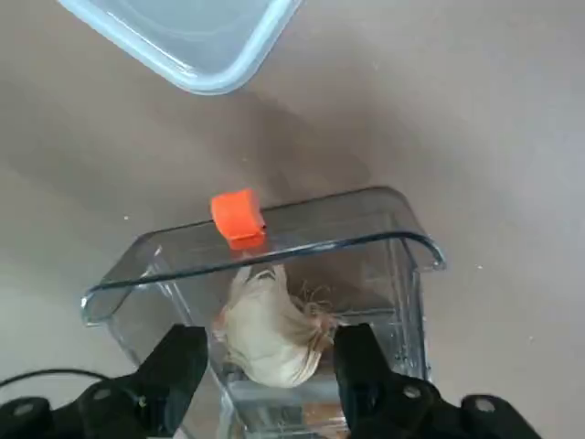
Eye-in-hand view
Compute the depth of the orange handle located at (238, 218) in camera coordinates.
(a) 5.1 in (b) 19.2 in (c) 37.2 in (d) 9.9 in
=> a
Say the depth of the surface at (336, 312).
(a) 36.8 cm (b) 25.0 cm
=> b
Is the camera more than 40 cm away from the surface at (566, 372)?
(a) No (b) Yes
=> a
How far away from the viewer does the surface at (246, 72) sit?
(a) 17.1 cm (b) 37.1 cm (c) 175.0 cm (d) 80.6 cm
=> a
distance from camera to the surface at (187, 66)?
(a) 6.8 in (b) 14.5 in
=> a
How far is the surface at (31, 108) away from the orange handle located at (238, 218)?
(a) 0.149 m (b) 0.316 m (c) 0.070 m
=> a
